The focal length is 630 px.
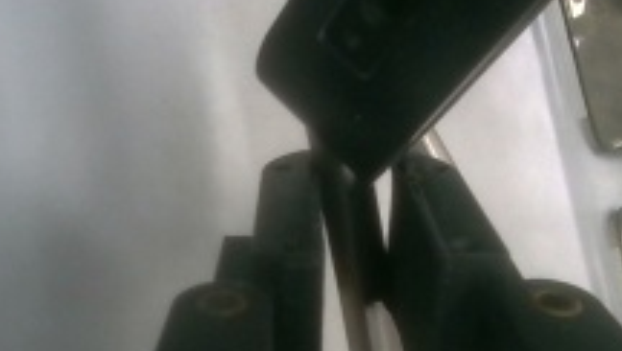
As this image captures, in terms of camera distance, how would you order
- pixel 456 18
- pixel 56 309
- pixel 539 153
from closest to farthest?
1. pixel 456 18
2. pixel 56 309
3. pixel 539 153

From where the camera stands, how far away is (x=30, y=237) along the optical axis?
9.7 cm

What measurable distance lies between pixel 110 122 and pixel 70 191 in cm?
1.5

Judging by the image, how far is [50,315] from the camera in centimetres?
9.6

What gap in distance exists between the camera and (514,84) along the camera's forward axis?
0.692 feet

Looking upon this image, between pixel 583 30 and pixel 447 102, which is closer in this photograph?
pixel 447 102

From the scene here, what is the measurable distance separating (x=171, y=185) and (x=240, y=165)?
0.056 feet

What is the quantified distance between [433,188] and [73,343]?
6.0 centimetres

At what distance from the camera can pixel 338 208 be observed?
0.09 m

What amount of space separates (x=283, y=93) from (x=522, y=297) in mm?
35

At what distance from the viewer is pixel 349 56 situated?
67 mm

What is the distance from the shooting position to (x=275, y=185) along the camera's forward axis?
88mm

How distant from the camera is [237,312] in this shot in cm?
6.3

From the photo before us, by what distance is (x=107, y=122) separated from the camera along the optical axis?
110mm

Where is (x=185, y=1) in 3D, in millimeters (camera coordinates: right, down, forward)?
(-26, -36, 128)

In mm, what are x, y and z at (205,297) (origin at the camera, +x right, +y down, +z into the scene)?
(-11, 13, 65)

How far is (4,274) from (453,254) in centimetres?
6.6

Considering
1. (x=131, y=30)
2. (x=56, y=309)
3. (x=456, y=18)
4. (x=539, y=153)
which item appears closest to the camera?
(x=456, y=18)

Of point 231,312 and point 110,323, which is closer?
point 231,312

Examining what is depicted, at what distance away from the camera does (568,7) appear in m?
0.24

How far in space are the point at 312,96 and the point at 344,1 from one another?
0.01 meters

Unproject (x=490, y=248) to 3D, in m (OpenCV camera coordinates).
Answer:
(0.021, 0.009, 0.074)

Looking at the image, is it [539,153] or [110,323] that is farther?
[539,153]
